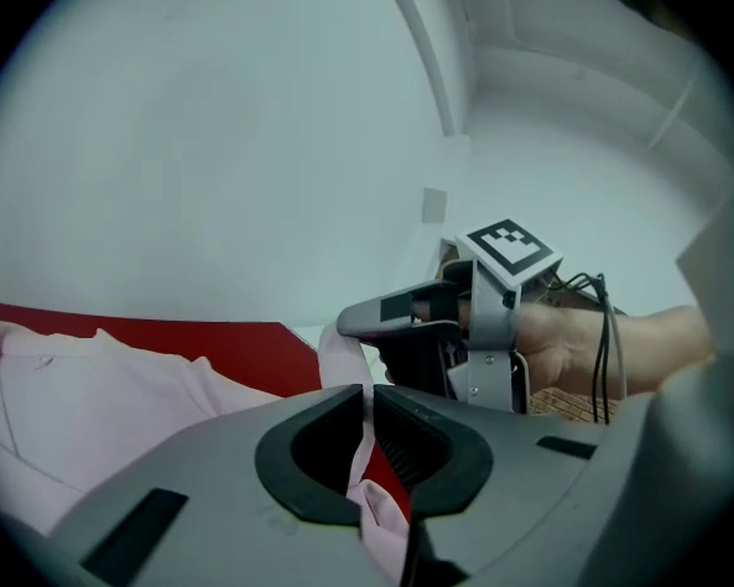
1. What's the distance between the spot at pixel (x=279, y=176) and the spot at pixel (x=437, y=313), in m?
~0.464 m
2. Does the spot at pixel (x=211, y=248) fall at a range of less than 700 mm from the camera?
yes
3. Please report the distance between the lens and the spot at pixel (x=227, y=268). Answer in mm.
~361 mm
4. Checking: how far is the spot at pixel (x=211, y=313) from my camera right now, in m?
~0.356 m
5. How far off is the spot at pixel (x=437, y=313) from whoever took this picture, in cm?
~12.7 cm
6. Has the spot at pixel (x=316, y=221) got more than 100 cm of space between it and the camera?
no
